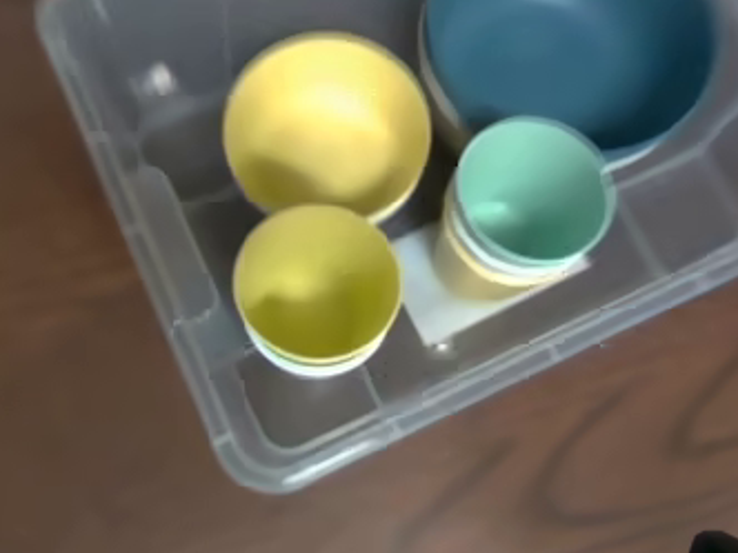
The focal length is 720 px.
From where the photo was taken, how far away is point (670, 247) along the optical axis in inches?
19.46

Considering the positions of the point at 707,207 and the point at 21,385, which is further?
the point at 707,207

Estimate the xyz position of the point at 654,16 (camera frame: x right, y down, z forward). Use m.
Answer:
(0.171, -0.156, 0.456)

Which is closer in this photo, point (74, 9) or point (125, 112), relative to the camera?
point (74, 9)

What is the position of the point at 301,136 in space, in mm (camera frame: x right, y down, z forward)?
(-44, -88, 461)

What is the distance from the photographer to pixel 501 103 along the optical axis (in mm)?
477

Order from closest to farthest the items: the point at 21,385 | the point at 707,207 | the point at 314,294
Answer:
the point at 314,294
the point at 21,385
the point at 707,207

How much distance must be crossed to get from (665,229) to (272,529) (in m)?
0.32

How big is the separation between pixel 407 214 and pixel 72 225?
0.720 ft

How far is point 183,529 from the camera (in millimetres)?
415

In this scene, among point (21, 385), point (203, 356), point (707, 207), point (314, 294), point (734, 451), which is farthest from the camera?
point (707, 207)

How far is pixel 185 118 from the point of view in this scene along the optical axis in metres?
0.49

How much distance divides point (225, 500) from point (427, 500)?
122 mm

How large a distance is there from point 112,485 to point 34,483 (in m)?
0.05

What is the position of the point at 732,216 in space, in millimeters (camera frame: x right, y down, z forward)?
(244, -40, 506)

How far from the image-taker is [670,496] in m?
0.45

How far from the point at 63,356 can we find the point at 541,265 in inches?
11.44

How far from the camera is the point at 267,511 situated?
0.42 meters

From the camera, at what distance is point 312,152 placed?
462mm

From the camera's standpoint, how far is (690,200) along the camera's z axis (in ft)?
1.66

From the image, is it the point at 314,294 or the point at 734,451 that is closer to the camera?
the point at 314,294

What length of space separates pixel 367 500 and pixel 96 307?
0.683 ft

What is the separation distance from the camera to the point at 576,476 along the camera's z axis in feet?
1.47
